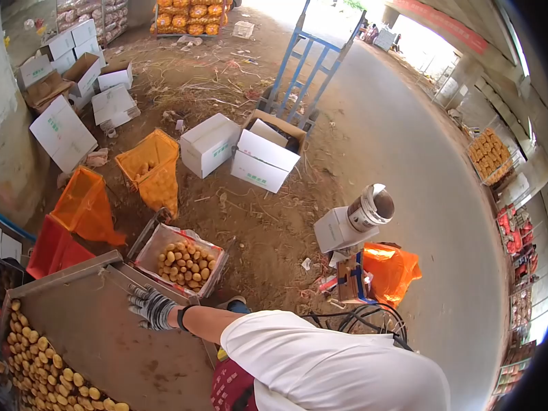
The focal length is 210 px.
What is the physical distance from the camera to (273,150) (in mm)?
1254

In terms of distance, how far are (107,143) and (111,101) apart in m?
0.491

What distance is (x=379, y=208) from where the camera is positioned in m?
1.249

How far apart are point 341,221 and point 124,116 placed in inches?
80.96

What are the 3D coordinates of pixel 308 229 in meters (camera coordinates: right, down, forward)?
(0.265, 0.182, 1.587)

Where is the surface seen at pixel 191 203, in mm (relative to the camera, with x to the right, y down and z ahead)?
(-583, -12, 1411)

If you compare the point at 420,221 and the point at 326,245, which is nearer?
the point at 326,245

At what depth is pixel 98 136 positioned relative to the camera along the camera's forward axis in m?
1.356

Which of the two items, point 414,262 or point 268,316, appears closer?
point 268,316

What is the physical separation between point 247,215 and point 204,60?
234.2cm

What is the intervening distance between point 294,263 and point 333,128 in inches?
64.76

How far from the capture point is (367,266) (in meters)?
1.103

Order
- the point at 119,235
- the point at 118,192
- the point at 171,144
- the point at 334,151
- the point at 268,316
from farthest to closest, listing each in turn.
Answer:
the point at 334,151 > the point at 118,192 > the point at 119,235 > the point at 171,144 > the point at 268,316

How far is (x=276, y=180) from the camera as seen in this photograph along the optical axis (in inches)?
58.45

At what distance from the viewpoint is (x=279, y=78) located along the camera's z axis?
1.521 meters

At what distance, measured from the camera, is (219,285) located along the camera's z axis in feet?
4.007

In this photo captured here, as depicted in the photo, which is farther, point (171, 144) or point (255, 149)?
point (255, 149)

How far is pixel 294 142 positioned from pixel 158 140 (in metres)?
0.885

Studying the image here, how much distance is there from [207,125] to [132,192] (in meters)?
0.746

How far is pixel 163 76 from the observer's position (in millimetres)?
1972

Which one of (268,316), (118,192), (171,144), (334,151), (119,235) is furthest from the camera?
(334,151)

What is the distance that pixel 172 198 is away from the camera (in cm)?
119.6

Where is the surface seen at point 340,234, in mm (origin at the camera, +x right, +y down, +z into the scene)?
(440, 187, 1324)
